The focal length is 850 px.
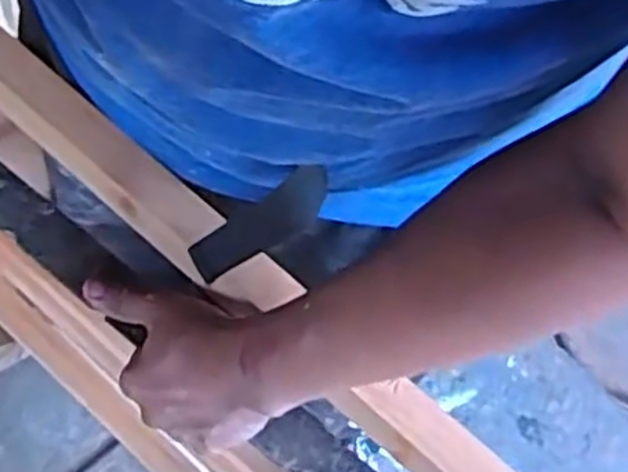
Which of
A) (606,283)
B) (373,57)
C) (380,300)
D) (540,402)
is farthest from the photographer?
(540,402)

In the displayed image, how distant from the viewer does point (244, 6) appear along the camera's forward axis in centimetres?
23.6

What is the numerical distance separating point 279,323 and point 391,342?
79 millimetres

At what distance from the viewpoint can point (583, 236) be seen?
330 millimetres

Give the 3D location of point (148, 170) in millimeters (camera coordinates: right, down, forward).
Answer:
(-102, -40, 512)

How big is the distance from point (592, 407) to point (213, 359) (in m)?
1.038

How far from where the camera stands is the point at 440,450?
511 millimetres

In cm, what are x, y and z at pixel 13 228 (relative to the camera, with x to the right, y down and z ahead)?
(-20.5, -0.5, 56.1)

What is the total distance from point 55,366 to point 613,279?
65.5 cm

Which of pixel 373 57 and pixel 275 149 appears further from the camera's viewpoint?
pixel 275 149

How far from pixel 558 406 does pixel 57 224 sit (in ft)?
3.329

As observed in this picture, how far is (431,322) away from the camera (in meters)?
0.378

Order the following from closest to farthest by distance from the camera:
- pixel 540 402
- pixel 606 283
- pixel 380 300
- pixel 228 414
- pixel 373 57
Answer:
pixel 373 57 → pixel 606 283 → pixel 380 300 → pixel 228 414 → pixel 540 402

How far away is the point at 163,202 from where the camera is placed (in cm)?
50.9

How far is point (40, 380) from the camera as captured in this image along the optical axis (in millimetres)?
1261

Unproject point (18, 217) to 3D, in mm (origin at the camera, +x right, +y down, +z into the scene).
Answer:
(-202, -12, 563)

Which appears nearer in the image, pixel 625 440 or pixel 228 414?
pixel 228 414

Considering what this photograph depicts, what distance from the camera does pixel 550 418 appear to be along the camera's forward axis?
1.373 meters

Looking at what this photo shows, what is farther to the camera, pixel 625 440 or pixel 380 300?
pixel 625 440

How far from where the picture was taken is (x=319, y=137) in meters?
0.335

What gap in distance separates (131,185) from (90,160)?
1.19 inches

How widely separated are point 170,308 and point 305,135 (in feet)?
0.711

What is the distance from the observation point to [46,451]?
1.215 m
